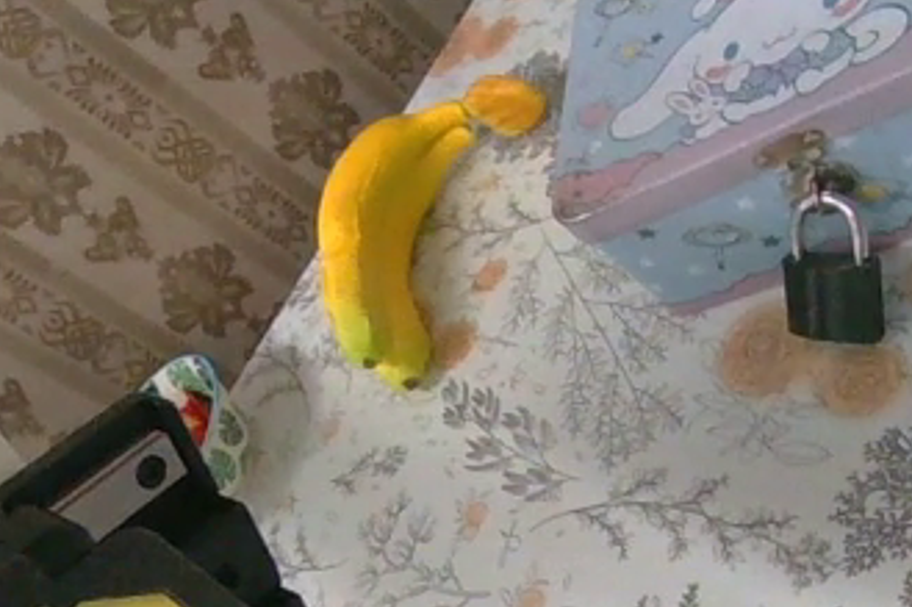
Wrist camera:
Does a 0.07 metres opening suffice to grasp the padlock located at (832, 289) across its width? Yes
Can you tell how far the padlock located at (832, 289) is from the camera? About 0.355 metres from the camera.
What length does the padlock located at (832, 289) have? It measures roughly 0.051 metres.
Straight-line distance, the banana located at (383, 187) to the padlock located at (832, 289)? The distance is about 0.269 metres.
